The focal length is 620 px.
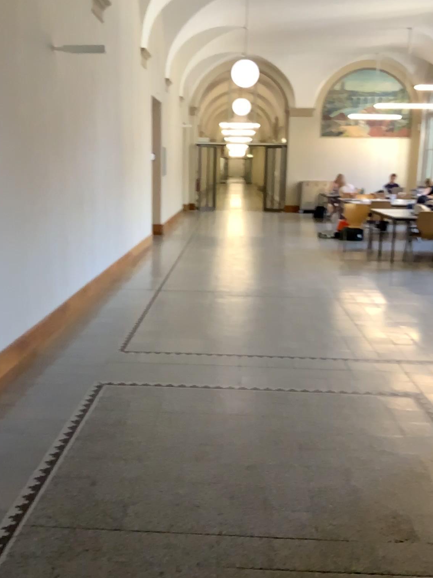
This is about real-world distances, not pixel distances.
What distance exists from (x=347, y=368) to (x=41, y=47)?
11.0 feet

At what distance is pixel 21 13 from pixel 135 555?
364cm

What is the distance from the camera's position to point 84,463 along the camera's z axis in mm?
3032

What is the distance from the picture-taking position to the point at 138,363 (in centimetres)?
453

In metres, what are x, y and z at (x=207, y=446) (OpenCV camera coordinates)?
(-0.05, 0.82, 3.26)

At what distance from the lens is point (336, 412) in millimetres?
3755

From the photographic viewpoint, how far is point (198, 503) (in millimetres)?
2719

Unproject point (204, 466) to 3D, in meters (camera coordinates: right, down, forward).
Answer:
(-0.06, 0.87, 3.05)

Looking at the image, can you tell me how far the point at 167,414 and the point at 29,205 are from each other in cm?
195

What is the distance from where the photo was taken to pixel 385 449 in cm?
328

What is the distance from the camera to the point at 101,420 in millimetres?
3540

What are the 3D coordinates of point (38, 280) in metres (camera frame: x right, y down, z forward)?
(-1.40, -0.07, 4.82)

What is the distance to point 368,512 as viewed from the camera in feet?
8.82

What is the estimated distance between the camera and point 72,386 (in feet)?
13.3

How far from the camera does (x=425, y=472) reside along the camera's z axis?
9.98 feet
